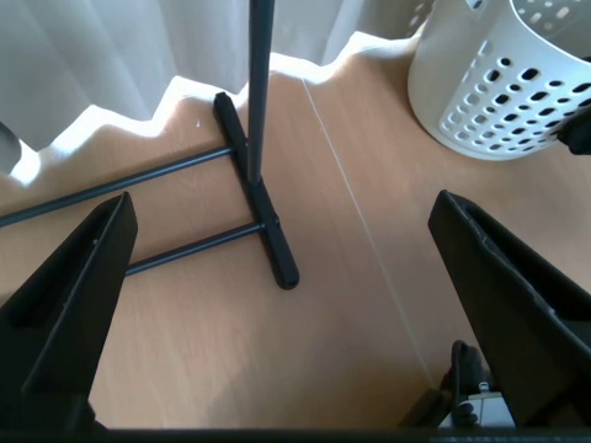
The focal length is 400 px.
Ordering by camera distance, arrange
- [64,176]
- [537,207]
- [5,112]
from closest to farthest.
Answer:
[5,112] → [64,176] → [537,207]

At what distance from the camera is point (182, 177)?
0.750m

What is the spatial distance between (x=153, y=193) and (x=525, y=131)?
64.3 cm

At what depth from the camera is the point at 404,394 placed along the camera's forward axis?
688 millimetres

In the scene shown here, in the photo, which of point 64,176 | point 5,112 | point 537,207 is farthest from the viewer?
point 537,207

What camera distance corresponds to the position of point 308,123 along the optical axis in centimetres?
81.8

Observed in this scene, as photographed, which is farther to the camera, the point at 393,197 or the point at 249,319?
the point at 393,197

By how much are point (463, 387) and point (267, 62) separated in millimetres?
433

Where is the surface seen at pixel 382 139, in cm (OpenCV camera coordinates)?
(17.0, -16.4, 82.6)

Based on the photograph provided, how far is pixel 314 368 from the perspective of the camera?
681 millimetres

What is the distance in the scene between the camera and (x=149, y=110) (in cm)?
72.7

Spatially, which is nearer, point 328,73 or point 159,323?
point 159,323

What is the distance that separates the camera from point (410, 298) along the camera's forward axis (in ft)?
2.417

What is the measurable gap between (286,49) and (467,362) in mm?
626

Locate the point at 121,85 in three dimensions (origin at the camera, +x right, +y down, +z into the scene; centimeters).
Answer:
(-28.6, -22.4, 63.6)

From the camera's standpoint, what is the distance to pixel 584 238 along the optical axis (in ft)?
2.671

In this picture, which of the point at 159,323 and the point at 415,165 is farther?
the point at 415,165

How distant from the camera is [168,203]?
0.732 m

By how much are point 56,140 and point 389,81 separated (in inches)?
26.93

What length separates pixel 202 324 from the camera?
26.68 inches

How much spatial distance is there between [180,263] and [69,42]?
1.268ft

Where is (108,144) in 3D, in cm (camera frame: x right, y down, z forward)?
(-36.3, -15.0, 75.3)

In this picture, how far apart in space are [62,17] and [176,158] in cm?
30.7
